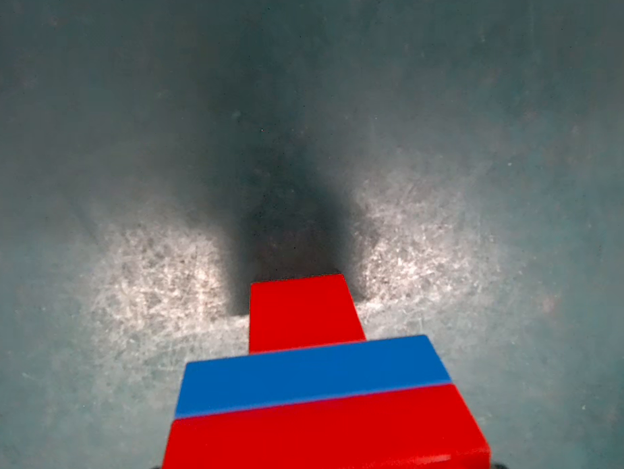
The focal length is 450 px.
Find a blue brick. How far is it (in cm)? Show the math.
Pixel: (359, 368)
Edges: (180, 391), (438, 357)
Size in pixels = √((438 − 180)² + (391 − 357)²) = 260 px
Actual size ≈ 5.6 cm
Distance from the camera = focal length × actual size / size in pixels = 450 × 5.6 / 260 = 9.7 cm
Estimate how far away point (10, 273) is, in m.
0.14
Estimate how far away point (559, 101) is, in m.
0.14
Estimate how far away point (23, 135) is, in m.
0.12
